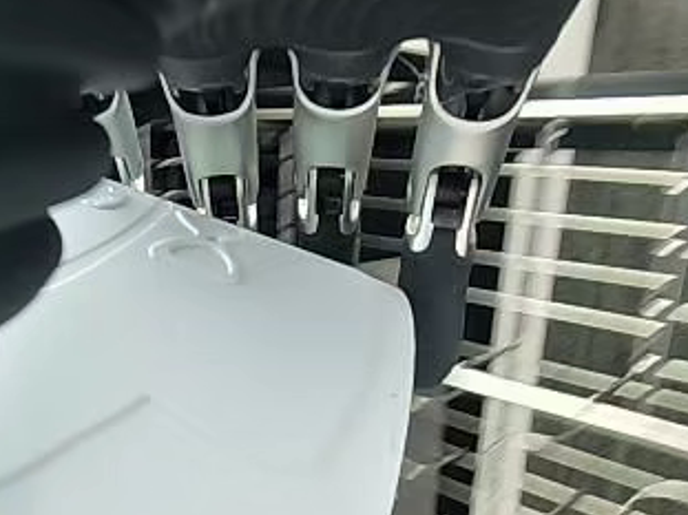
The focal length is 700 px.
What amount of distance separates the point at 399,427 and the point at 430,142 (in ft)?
0.175

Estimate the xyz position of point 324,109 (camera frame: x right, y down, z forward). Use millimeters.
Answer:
(-4, -29, 140)

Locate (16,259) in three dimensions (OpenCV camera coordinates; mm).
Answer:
(-28, 0, 57)

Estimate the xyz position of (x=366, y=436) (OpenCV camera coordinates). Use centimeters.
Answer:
(0.3, 2.8, 10.6)

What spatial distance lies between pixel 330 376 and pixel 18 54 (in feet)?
0.234

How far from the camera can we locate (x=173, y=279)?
0.343ft

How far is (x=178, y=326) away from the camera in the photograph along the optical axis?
0.101m

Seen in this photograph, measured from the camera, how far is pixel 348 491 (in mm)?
101

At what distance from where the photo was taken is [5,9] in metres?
0.047

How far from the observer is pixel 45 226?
2.39 inches

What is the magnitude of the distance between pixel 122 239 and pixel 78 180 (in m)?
0.045

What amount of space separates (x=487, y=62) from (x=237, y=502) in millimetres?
70

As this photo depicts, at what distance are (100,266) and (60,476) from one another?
31 millimetres

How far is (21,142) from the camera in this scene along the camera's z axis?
5.3 centimetres

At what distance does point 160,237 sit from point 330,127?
0.166 feet

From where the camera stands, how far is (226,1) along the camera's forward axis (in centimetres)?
7.1

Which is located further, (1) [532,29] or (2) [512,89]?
(2) [512,89]

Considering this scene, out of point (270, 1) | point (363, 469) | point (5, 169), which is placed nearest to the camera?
point (5, 169)

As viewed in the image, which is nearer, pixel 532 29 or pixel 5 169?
pixel 5 169

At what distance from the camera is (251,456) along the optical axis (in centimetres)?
9.7

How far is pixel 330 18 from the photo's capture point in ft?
0.259

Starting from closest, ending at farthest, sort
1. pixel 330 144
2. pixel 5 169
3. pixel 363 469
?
pixel 5 169
pixel 363 469
pixel 330 144

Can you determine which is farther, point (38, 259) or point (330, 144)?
point (330, 144)
